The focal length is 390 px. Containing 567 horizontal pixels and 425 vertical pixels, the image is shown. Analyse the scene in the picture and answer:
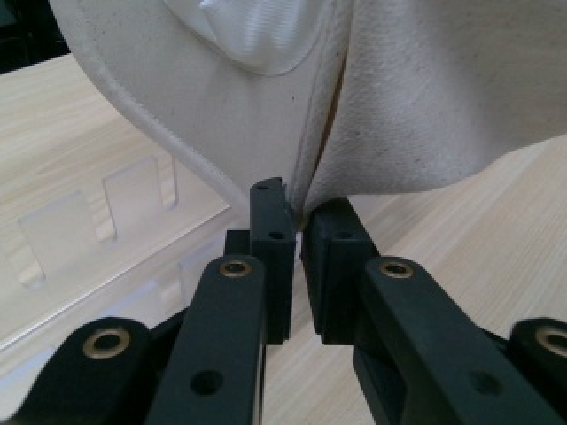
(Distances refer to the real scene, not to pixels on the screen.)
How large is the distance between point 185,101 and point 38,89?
27.6 centimetres

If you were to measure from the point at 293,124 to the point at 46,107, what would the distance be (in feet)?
1.05

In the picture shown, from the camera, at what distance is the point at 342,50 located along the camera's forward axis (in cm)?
7.8

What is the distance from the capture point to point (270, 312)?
0.08 meters

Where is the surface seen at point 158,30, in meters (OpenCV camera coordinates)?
(-0.051, -0.074, 0.155)

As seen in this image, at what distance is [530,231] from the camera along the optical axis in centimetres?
26.2

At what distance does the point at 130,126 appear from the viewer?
32.0cm

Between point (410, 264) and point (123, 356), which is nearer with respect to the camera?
point (123, 356)

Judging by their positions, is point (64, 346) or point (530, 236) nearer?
point (64, 346)

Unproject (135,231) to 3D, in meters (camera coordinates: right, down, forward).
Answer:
(-0.087, 0.011, 0.223)

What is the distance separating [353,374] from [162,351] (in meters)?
0.15

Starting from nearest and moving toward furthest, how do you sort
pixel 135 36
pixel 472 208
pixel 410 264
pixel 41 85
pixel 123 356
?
pixel 123 356
pixel 410 264
pixel 135 36
pixel 472 208
pixel 41 85

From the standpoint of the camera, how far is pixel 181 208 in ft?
0.81

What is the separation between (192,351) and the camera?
0.06 meters

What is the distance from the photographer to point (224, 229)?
0.811ft

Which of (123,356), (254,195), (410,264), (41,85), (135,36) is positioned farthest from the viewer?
(41,85)

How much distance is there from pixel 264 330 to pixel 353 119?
0.152 ft

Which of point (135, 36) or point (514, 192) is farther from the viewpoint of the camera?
point (514, 192)

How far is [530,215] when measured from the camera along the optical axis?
272 millimetres

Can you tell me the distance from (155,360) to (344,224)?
50 mm

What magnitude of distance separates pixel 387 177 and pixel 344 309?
0.03 m

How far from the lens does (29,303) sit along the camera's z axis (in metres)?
0.19

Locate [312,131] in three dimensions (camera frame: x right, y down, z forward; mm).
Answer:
(7, -19, 89)
